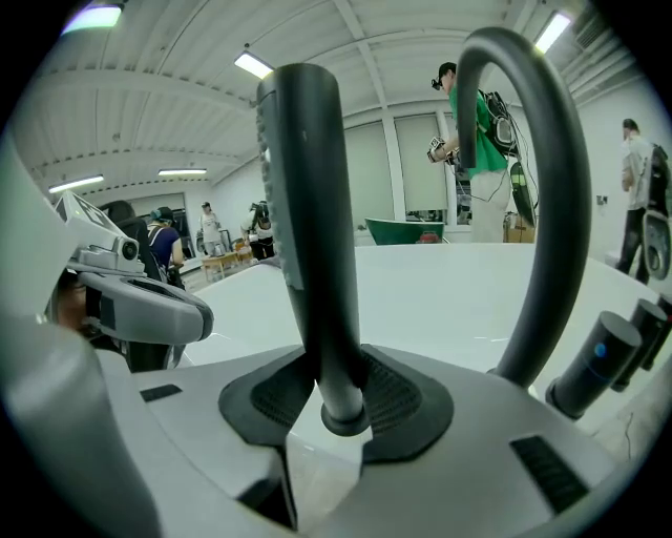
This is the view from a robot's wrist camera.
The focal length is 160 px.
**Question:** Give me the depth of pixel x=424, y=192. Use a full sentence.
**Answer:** In this image, the depth of pixel x=424, y=192 is roughly 257.0 cm.

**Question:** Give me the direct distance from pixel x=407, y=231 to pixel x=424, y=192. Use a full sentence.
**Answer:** The segment joining pixel x=407, y=231 and pixel x=424, y=192 has a length of 111.5 cm.

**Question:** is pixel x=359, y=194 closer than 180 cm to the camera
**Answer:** no

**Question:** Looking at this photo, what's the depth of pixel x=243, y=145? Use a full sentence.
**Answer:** The estimated depth of pixel x=243, y=145 from the camera is 287.1 cm.

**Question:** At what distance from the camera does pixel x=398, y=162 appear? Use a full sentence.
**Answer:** In camera coordinates, pixel x=398, y=162 has a depth of 246.0 cm.

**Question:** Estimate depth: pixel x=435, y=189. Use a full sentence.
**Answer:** The distance between the lens and pixel x=435, y=189 is 247.9 cm.

